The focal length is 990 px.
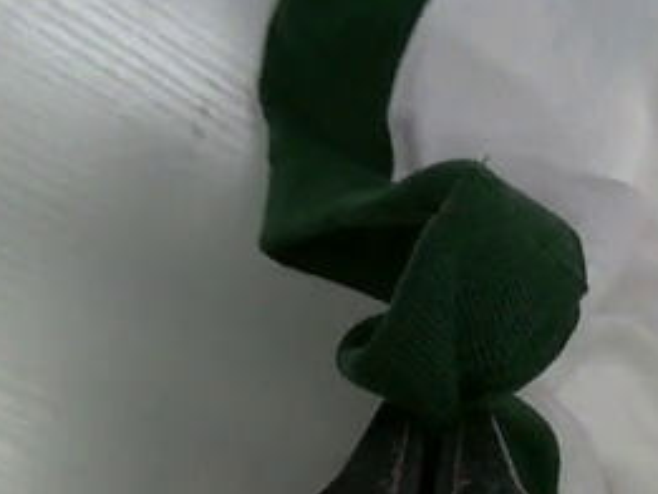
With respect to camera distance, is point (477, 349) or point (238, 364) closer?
point (477, 349)

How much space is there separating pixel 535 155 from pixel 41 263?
155mm

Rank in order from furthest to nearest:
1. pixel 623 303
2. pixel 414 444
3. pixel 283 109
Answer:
pixel 283 109 > pixel 623 303 > pixel 414 444

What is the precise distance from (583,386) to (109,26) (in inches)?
7.05

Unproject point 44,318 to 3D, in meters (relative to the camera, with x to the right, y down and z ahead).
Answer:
(-0.087, 0.023, 0.321)

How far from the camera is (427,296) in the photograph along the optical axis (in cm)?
13.4

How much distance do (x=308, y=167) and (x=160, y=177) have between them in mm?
54

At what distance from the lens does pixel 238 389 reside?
1.091 feet

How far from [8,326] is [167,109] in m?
0.083

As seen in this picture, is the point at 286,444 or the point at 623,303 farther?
the point at 286,444

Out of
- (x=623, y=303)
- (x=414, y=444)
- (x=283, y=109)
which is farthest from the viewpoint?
(x=283, y=109)

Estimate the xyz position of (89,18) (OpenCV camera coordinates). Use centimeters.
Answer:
(-7.0, -6.8, 31.4)

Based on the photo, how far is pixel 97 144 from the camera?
0.318 metres

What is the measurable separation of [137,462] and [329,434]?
0.063 m

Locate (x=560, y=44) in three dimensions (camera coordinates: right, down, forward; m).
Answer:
(0.066, -0.057, 0.277)

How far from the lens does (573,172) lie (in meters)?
0.280

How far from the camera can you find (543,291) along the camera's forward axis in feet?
0.473

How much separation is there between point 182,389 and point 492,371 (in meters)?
0.207

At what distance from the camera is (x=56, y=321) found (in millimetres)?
322

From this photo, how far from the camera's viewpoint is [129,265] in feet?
1.060

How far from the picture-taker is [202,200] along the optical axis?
32.4 centimetres

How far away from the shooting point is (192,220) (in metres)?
0.324
